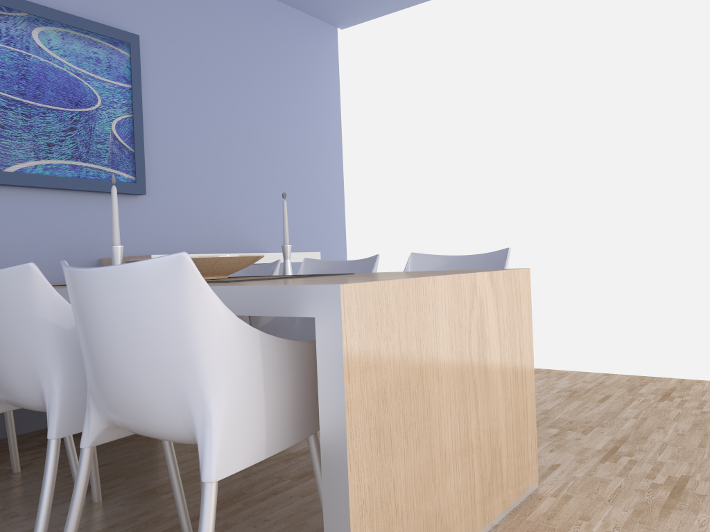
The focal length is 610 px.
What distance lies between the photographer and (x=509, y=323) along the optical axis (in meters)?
1.86

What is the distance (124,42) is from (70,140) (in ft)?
2.21

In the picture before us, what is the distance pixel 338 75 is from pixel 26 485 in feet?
12.5

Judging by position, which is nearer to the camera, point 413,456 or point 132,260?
point 413,456

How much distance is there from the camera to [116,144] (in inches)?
132

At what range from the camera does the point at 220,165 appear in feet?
13.2

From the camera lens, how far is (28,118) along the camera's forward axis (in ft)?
9.74

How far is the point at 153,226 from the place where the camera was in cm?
359

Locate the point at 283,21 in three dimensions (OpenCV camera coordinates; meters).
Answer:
(-0.53, -1.80, 4.53)

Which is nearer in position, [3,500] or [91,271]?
[91,271]

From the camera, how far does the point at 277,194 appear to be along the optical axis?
174 inches

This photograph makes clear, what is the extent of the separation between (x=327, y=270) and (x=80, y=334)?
1.64 meters

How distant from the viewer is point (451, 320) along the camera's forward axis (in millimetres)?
1565

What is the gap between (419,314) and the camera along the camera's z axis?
144 centimetres

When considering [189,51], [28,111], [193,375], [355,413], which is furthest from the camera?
[189,51]

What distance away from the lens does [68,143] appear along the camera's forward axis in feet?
10.2

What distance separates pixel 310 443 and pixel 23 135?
2.38 m

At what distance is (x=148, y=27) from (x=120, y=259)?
2.26 meters

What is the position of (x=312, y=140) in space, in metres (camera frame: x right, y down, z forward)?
(-0.33, -0.97, 4.75)

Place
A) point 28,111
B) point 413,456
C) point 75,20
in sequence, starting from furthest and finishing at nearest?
point 75,20 → point 28,111 → point 413,456

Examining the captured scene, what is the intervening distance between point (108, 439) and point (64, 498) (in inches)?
34.3

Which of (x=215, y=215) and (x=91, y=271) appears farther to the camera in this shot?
(x=215, y=215)

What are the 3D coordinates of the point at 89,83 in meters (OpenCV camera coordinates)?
(-1.39, -0.96, 3.22)
